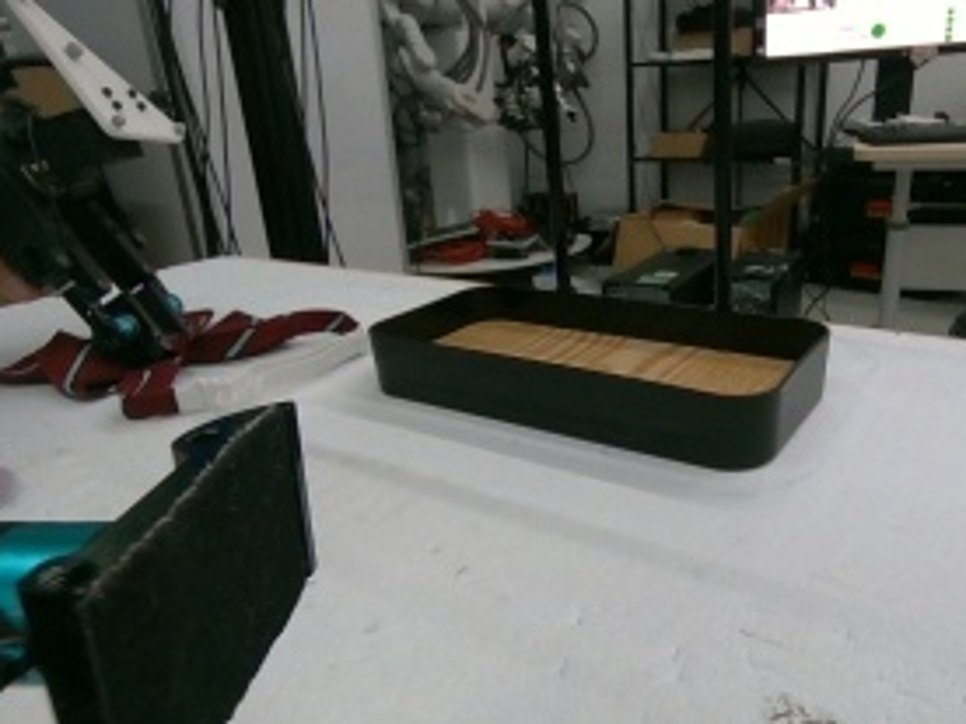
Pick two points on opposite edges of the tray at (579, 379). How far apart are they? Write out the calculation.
Real span ≈ 19.7 cm
Opposite edges: (373, 349), (818, 400)
Span in the image = √((818 − 373)² + (400 − 349)²) = 448 px
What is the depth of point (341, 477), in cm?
28.8
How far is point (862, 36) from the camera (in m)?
1.514
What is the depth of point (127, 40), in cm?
204.5
